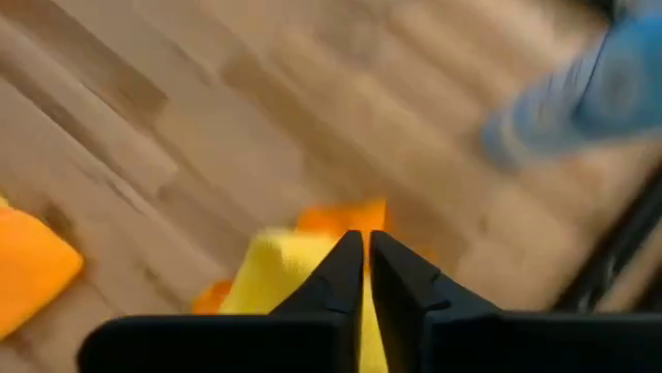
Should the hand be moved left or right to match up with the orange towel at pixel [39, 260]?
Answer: left
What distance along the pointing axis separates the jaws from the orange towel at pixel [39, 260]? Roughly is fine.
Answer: 146 mm
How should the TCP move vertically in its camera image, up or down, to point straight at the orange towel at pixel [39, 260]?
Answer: down
